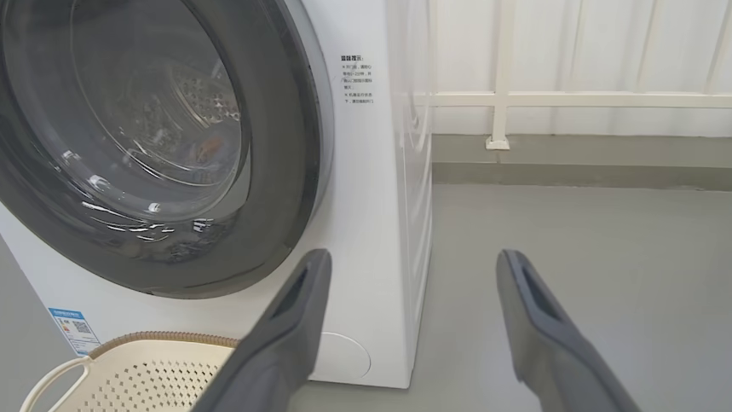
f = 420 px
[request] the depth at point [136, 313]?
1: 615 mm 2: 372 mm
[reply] 1
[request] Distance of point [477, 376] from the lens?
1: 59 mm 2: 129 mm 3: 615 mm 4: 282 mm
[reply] 3
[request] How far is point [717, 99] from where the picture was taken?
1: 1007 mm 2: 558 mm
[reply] 1
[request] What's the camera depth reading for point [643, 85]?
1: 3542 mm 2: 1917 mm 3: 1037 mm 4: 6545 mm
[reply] 3
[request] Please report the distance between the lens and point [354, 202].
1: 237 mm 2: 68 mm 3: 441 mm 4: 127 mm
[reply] 3
